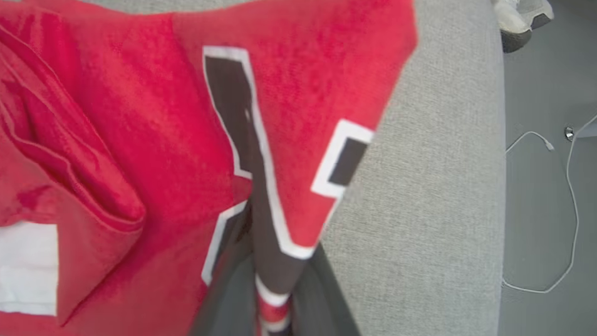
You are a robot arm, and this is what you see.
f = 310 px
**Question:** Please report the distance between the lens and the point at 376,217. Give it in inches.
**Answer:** 8.7 inches.

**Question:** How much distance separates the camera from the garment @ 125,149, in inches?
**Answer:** 5.7 inches.

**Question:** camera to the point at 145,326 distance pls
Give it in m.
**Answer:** 0.156 metres.

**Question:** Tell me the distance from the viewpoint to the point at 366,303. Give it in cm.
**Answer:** 21.3 centimetres.

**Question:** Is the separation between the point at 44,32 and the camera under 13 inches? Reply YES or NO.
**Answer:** YES.

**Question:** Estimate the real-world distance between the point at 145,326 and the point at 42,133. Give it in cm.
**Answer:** 11.2 centimetres.

